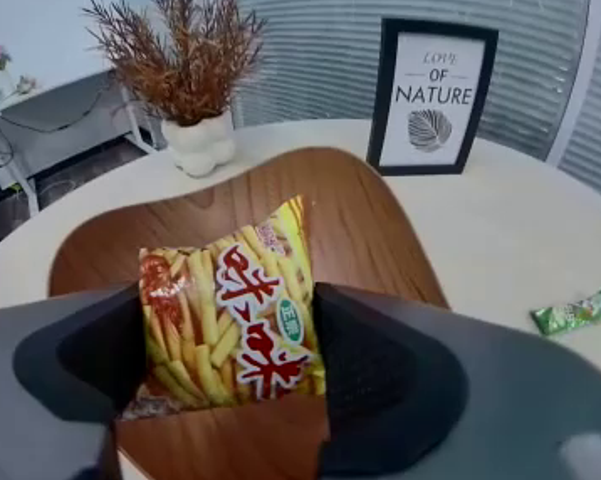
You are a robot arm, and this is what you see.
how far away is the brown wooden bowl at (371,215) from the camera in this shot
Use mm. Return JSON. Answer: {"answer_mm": 201}
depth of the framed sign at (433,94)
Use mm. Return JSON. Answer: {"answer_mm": 266}
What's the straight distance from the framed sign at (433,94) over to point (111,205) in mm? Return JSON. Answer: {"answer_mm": 442}
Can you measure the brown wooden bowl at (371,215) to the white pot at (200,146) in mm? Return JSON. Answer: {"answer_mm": 231}
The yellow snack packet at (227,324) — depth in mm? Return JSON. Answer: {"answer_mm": 82}
